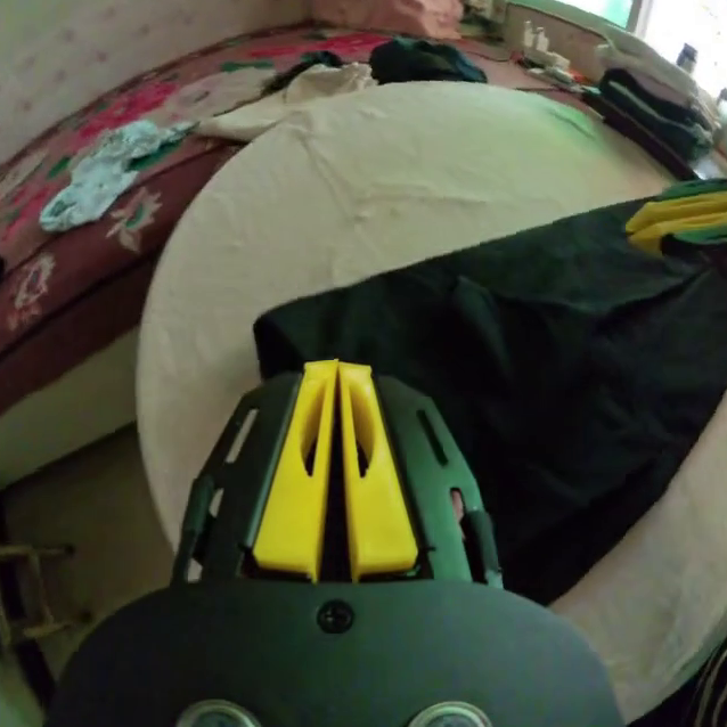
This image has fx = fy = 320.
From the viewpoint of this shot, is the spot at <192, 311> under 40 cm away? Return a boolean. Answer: True
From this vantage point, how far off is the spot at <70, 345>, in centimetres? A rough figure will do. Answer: Approx. 44 cm
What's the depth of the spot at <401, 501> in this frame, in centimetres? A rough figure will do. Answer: Approx. 7 cm
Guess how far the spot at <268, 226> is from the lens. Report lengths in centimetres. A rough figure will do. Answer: Approx. 33 cm
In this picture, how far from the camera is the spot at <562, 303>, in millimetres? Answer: Approx. 273 mm
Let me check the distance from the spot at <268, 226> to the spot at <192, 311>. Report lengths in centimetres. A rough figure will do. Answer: Approx. 13 cm
